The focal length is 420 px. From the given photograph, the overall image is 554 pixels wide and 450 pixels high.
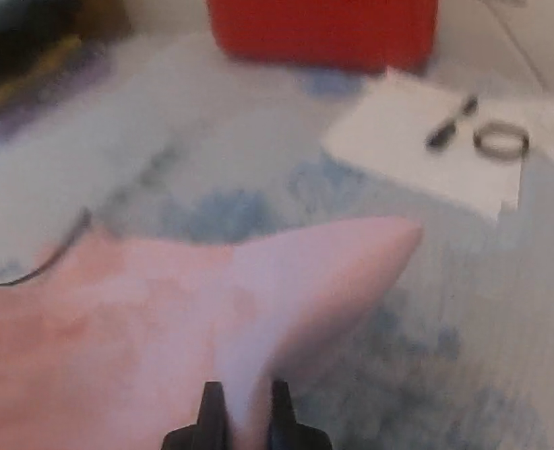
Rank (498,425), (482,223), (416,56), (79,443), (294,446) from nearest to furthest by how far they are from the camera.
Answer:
(294,446), (79,443), (498,425), (482,223), (416,56)

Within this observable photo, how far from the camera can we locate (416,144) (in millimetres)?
367

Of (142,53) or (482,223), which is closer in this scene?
(482,223)

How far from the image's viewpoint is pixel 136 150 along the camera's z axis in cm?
43.5

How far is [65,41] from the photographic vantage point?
579 mm

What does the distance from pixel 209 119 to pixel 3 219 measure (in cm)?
26.0

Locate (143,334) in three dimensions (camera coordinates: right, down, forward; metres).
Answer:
(-0.071, 0.057, 0.205)

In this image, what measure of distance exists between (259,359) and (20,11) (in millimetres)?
686

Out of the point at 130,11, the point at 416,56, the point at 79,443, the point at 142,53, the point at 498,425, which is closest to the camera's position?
the point at 79,443

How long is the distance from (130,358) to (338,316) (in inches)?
4.76

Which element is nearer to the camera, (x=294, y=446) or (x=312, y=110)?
(x=294, y=446)

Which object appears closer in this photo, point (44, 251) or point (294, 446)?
point (294, 446)

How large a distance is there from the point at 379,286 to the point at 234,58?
575 millimetres

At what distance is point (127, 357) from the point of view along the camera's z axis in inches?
7.62

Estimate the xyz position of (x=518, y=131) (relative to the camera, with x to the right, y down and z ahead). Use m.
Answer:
(0.257, -0.108, 0.378)

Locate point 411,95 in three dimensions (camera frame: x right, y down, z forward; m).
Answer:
(0.152, -0.150, 0.435)

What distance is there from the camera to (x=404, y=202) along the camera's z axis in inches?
12.29

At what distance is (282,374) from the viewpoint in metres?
0.116

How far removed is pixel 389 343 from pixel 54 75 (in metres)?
0.681

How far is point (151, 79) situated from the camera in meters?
0.617

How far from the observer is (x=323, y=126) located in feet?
1.357

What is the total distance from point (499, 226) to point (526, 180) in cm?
7.7

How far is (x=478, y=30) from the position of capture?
0.579 m
